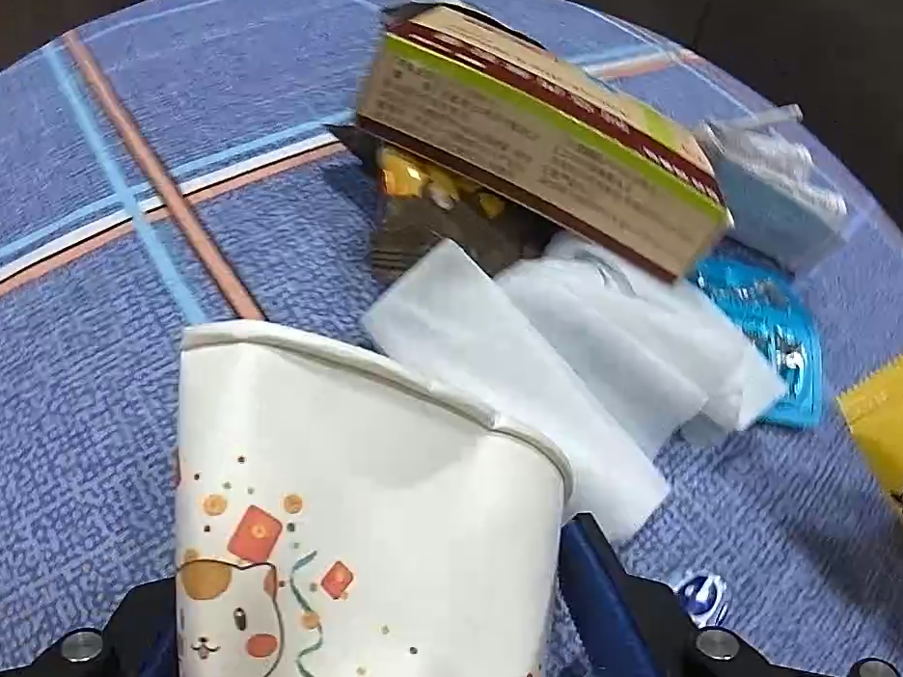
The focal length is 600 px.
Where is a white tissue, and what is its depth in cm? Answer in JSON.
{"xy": [442, 322], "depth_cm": 14.9}
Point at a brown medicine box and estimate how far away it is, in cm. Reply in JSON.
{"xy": [457, 91], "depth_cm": 14.3}
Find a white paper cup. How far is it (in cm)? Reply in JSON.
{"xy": [367, 527], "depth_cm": 8.4}
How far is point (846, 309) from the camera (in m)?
0.208
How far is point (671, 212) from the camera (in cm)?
15.0
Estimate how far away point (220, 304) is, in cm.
16.5
